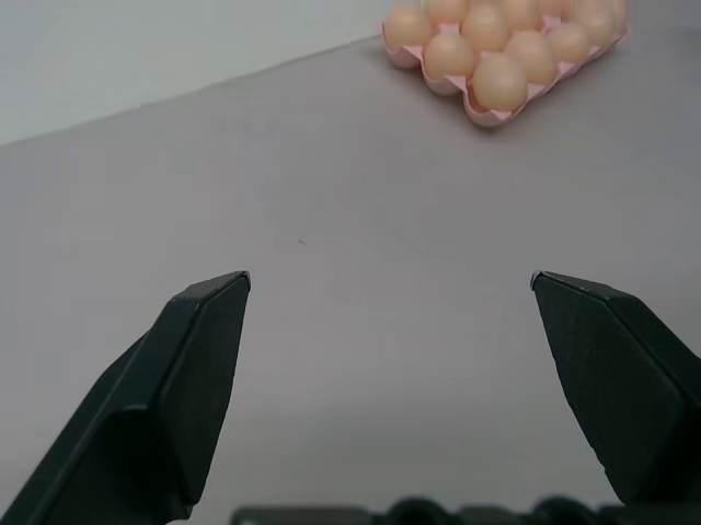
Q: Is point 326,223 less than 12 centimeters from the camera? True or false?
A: False.
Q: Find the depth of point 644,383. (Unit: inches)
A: Its depth is about 2.6 inches.
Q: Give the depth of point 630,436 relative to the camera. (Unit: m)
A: Approximately 0.069 meters.
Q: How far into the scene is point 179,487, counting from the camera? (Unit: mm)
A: 66 millimeters from the camera.
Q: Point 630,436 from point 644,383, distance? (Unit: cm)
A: About 1.0 centimeters apart.
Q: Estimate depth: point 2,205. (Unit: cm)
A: Its depth is about 26.1 centimeters.
